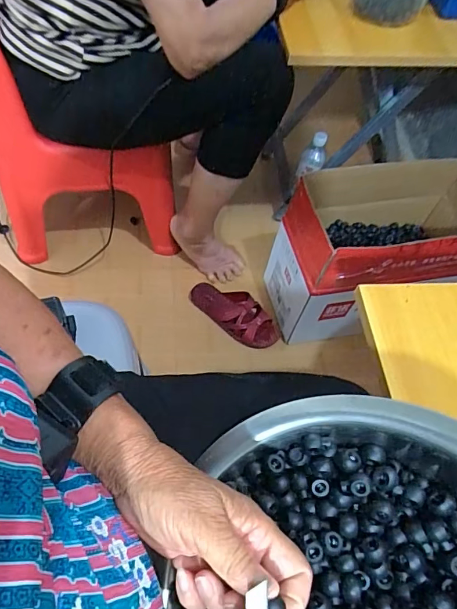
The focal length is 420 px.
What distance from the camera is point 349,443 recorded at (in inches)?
13.40

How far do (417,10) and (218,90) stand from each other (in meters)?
0.370

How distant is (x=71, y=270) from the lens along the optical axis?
103.6 centimetres

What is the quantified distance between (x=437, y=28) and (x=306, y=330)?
0.575m

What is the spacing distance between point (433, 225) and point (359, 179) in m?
0.283

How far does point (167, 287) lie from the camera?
1.072 metres

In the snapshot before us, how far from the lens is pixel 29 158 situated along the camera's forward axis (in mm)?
868

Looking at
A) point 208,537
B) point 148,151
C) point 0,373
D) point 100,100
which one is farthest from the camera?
point 148,151

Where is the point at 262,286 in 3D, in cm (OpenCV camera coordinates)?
(8.1, -3.8, 111.0)

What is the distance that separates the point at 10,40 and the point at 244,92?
1.277 ft

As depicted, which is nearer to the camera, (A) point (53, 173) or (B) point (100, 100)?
(B) point (100, 100)

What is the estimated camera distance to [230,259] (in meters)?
1.116

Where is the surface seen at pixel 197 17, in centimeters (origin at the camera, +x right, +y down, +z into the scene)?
(-5.1, -41.4, 68.5)

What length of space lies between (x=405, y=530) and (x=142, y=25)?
2.630ft

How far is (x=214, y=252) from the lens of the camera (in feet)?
3.501

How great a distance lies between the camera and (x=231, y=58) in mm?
737

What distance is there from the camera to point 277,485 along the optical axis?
1.092ft

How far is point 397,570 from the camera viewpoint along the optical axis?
0.963 feet

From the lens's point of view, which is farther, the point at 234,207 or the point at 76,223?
the point at 234,207

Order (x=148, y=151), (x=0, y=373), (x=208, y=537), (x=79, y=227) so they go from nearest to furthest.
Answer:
1. (x=0, y=373)
2. (x=208, y=537)
3. (x=148, y=151)
4. (x=79, y=227)

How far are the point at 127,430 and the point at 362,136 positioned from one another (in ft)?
3.454

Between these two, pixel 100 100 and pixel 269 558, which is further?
pixel 100 100

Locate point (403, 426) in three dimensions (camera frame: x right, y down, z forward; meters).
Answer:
(0.122, 0.088, 0.304)
